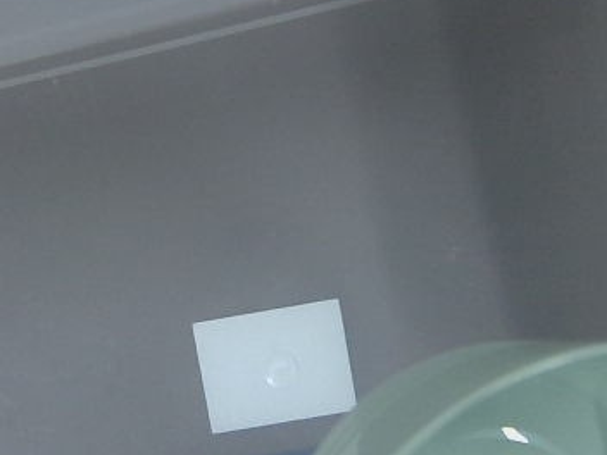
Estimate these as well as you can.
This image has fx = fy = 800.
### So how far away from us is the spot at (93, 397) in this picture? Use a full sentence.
Looking through the camera, the spot at (93, 397) is about 9.5 inches away.

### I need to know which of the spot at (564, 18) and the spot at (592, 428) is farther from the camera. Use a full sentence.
Comparing the spot at (564, 18) with the spot at (592, 428), the object at greater depth is the spot at (564, 18).

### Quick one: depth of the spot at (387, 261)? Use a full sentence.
From the lens, the spot at (387, 261) is about 9.6 inches away.

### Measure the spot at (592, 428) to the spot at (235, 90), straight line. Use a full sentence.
Between the spot at (592, 428) and the spot at (235, 90), the distance is 5.1 inches.

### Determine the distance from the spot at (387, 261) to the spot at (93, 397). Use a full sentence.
The real-world distance between the spot at (387, 261) and the spot at (93, 397) is approximately 3.9 inches.

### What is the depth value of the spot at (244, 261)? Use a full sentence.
The spot at (244, 261) is at a depth of 9.5 inches.

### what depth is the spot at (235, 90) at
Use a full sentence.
From where the picture was taken, the spot at (235, 90) is about 9.3 inches away.

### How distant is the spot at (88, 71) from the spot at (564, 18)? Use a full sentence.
The distance from the spot at (564, 18) to the spot at (88, 71) is 5.5 inches.

